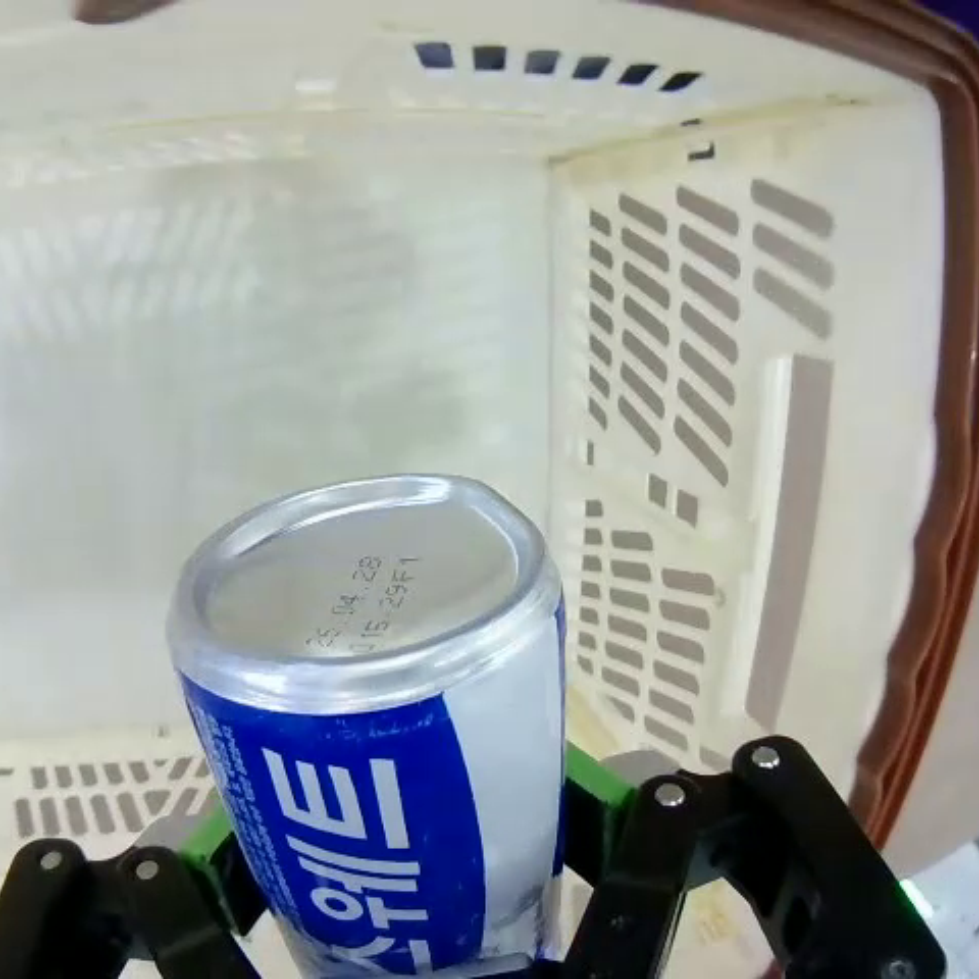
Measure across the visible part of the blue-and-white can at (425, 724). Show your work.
True span: about 4.8 cm
Edge pixels: (198, 728), (561, 723)
Span in pixels = sqrt((561 - 198)^2 + (728 - 723)^2) = 363 px
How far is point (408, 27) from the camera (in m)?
0.101
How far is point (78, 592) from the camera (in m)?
0.288
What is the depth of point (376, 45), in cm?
11.1
